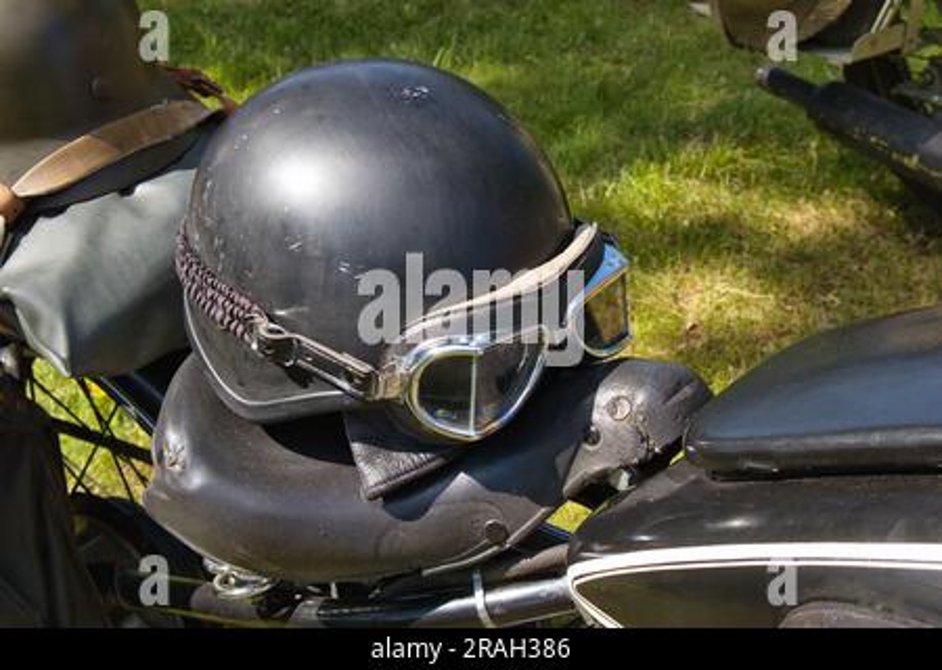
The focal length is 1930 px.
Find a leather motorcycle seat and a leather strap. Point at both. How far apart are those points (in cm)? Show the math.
Leather motorcycle seat: pixel (321, 488), depth ≈ 119.6 cm
Leather strap: pixel (109, 145), depth ≈ 132.3 cm
Gap in the image plane ≈ 27.3 cm
Depth gap = 132.3 - 119.6 = 12.7 cm
Distance = √(gap in the image plane² + depth gap²) = √(27.3² + 12.7²) = 30.1 cm
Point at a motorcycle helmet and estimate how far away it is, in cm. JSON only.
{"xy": [388, 229], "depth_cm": 114.1}
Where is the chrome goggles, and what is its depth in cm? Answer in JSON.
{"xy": [480, 354], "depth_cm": 113.0}
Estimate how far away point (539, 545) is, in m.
1.25
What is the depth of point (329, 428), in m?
1.24
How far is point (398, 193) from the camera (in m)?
1.14
